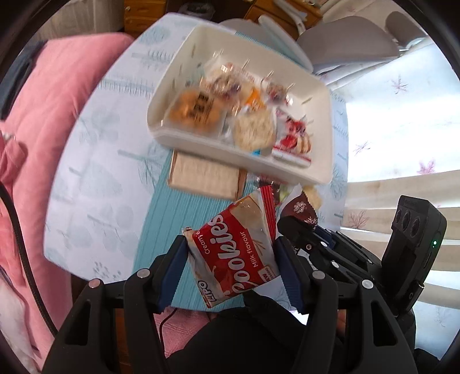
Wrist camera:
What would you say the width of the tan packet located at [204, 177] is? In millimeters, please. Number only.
57

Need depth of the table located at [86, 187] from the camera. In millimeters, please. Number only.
219

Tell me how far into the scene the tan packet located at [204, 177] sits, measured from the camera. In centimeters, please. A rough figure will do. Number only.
28

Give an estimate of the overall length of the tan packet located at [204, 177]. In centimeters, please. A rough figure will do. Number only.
13

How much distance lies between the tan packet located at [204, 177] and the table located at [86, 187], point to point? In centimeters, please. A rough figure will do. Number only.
20

